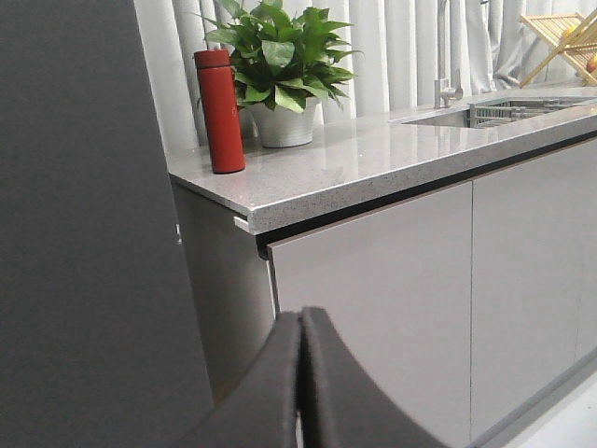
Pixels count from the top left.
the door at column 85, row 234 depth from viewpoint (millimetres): 529
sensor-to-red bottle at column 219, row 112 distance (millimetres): 849
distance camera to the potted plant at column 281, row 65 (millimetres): 943
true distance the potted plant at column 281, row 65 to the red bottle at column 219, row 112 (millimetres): 186
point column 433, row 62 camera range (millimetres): 1657
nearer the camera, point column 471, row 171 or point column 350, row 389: point column 350, row 389
